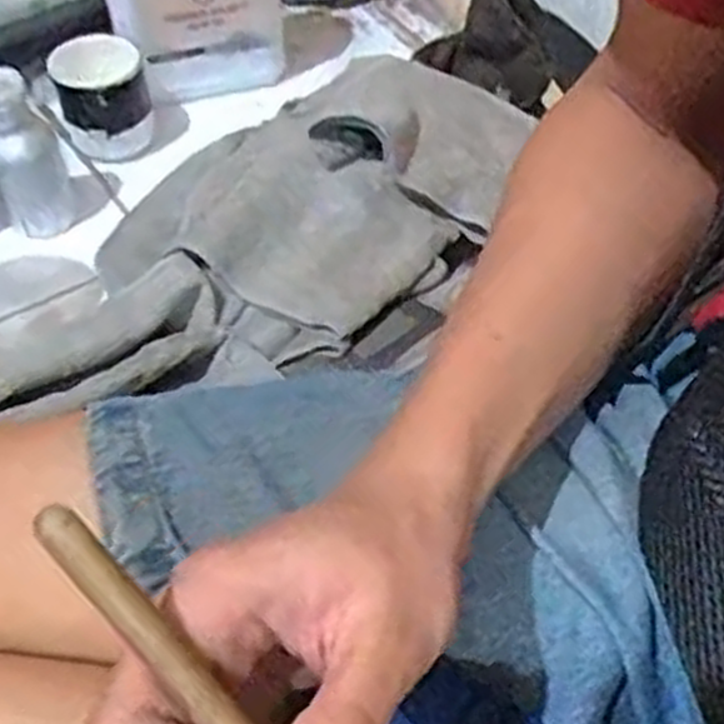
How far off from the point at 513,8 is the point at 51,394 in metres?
0.418

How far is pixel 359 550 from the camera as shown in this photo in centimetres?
25.4

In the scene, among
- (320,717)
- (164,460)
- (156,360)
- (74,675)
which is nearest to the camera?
(320,717)

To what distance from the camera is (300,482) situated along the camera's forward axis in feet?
1.220

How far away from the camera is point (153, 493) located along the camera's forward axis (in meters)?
0.360

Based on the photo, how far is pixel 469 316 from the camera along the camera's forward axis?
350 millimetres

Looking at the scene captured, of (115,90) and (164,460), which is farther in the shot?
(115,90)

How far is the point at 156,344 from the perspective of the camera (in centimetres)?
56.1

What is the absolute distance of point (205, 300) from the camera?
1.931ft

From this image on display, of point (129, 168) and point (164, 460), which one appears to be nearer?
point (164, 460)

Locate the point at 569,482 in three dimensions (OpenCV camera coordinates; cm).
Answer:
(8.0, 4.7, 37.1)

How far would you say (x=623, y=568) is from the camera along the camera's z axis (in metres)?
0.348

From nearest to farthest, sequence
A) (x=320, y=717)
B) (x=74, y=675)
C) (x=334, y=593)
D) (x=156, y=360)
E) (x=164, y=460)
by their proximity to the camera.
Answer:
(x=320, y=717)
(x=334, y=593)
(x=74, y=675)
(x=164, y=460)
(x=156, y=360)

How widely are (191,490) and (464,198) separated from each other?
33.1cm

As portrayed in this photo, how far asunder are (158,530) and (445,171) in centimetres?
35.6

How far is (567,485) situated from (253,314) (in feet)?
0.892

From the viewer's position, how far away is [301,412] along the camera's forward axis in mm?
393

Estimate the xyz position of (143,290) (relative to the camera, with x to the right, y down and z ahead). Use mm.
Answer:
(-126, -40, 579)

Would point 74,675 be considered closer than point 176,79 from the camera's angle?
Yes

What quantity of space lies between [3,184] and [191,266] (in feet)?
0.527

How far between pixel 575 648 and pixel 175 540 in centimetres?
15.0

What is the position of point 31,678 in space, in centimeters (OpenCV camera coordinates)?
(-11.3, 10.9, 33.1)

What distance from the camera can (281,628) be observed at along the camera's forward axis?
9.47 inches
